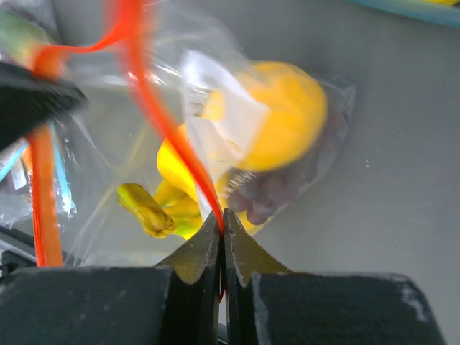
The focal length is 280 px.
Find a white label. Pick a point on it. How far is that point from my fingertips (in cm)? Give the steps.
Where the fingertips would meet: at (222, 213), depth: about 14.9 cm
White label: at (19, 181), depth: about 43.1 cm
Ahead = object depth - fingertip depth = 43.1 - 14.9 = 28.2 cm
Right of the fingertips: about -32.2 cm
Down from the fingertips: about -1.0 cm
Straight-line distance = sqrt(ahead^2 + right^2 + down^2) = sqrt(28.2^2 + (-32.2)^2 + (-1.0)^2) = 42.8 cm
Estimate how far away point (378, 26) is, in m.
0.261
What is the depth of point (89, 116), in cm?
43.6
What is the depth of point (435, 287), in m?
0.263
